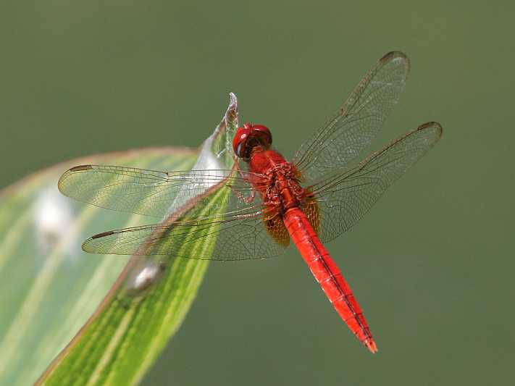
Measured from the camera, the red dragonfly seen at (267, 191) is 13.7 cm away.
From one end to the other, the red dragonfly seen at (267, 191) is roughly 5.8 cm.
